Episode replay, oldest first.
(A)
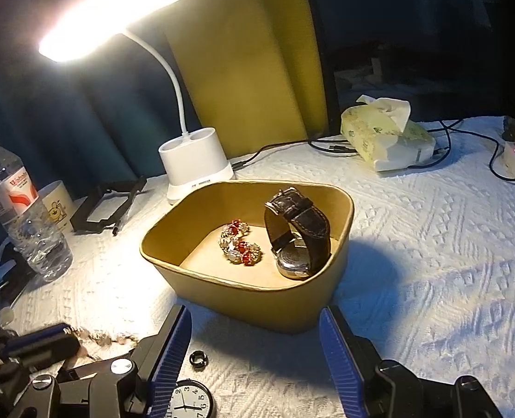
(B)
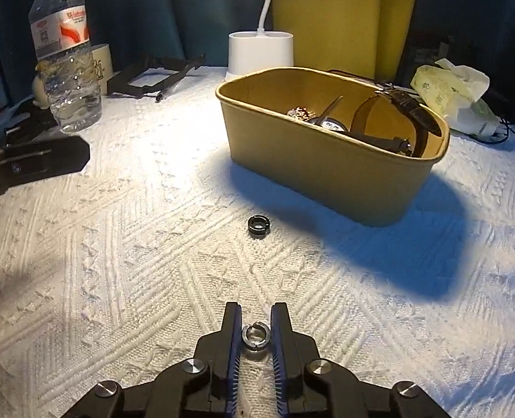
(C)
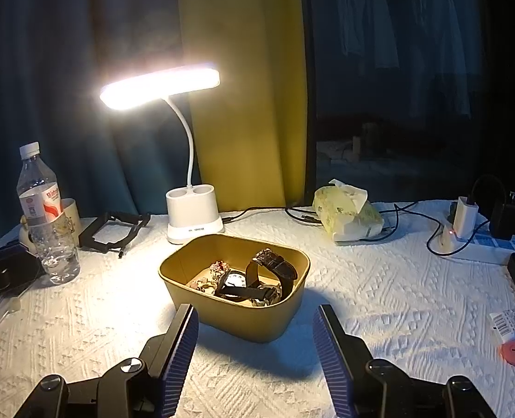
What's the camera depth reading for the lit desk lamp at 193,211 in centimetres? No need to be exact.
Approx. 50 cm.
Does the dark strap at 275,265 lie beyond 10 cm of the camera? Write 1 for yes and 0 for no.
1
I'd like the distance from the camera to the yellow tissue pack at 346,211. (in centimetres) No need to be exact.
Approx. 43 cm.
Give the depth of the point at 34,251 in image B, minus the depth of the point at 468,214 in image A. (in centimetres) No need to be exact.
-7 cm.
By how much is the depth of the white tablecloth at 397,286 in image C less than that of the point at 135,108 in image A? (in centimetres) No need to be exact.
10 cm.
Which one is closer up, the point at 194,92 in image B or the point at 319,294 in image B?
The point at 319,294 in image B.
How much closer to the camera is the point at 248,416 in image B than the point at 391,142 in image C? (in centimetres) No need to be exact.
49 cm.
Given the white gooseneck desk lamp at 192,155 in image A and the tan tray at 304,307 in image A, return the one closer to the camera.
The tan tray.
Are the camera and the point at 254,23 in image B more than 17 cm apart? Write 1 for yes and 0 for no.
1
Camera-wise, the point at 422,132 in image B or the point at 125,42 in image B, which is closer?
The point at 422,132 in image B.
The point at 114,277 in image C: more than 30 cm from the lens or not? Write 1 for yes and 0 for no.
1
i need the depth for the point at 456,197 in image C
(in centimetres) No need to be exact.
Approx. 60 cm.
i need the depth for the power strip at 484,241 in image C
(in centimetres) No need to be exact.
Approx. 35 cm.
